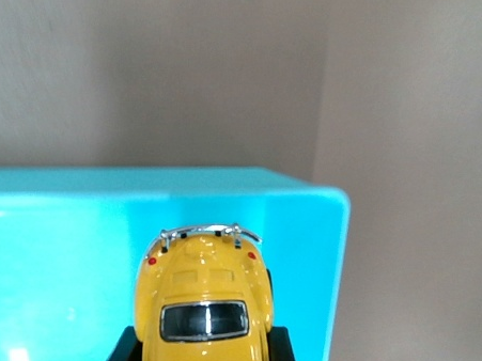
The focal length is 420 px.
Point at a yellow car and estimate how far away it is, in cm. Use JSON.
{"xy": [202, 293], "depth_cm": 13.4}
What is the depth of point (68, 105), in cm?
27.1
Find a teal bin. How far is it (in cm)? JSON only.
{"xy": [12, 264], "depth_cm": 28.0}
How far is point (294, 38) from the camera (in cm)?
30.7
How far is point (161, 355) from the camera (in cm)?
13.0
